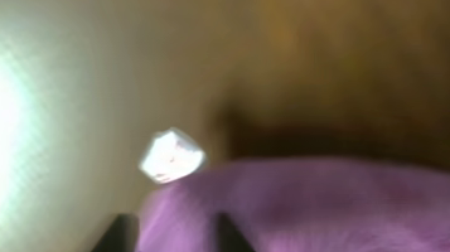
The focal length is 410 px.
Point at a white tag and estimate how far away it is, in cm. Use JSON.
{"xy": [172, 155], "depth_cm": 18.9}
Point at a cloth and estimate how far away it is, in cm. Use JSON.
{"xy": [372, 246], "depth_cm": 17.7}
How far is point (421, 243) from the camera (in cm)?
17.4
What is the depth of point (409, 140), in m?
0.182
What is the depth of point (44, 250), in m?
0.197
